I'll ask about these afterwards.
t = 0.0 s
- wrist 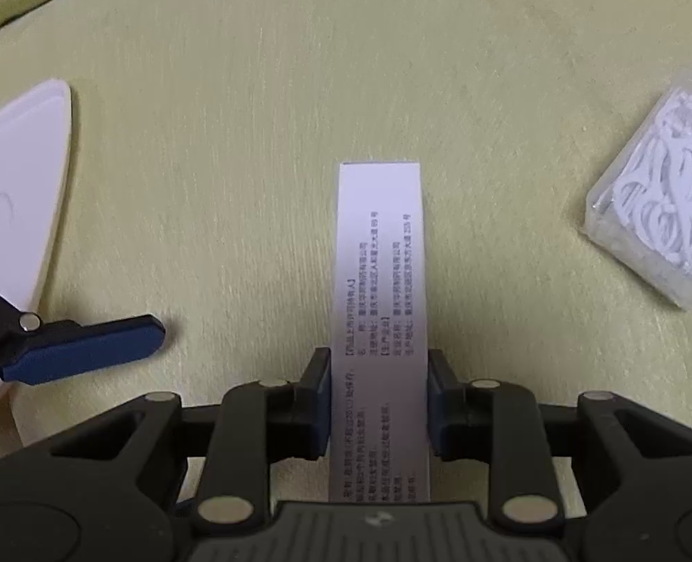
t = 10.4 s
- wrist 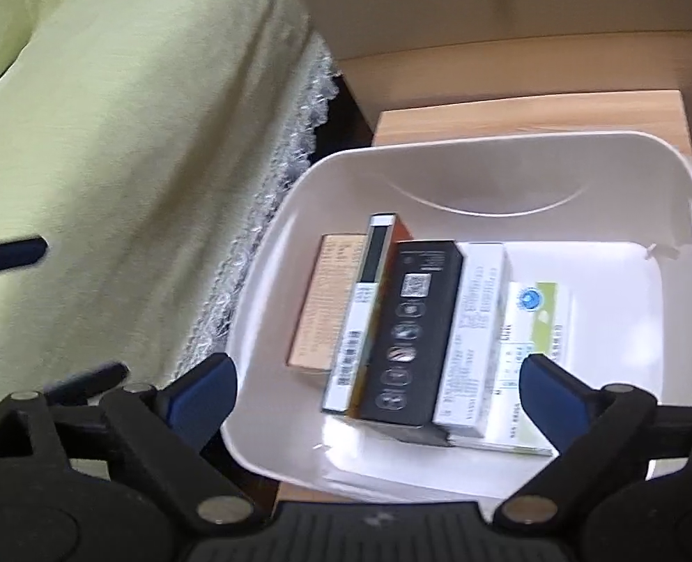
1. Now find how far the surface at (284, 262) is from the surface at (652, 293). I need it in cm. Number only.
26.5
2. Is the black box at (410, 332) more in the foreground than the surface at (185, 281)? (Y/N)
Y
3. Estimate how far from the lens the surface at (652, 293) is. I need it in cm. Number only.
32.7
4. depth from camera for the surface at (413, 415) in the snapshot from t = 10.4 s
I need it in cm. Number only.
29.3
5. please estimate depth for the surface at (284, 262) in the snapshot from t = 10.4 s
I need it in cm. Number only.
36.6
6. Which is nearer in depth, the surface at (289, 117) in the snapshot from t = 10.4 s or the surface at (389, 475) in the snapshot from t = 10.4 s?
surface at (389, 475) in the snapshot from t = 10.4 s
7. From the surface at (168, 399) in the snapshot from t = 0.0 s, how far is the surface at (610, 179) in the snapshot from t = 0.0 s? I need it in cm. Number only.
16.8
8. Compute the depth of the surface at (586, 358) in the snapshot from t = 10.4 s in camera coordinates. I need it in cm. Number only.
32.7
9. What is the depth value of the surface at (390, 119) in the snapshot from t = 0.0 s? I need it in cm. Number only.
23.2
